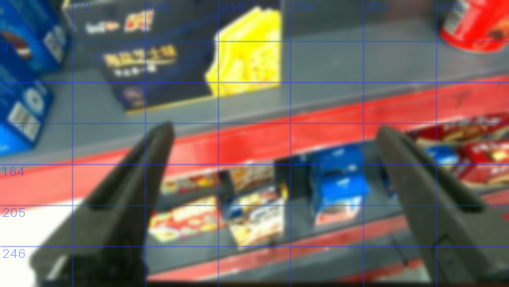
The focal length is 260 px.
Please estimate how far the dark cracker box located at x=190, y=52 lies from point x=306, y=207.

0.487 m

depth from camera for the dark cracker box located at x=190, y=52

0.218 m

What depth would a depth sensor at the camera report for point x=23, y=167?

0.223 m

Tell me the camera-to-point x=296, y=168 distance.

0.669 m

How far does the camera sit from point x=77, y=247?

0.067 m

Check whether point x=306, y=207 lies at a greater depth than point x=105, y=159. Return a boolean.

True

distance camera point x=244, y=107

0.250 m

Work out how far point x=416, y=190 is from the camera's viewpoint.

0.094 m

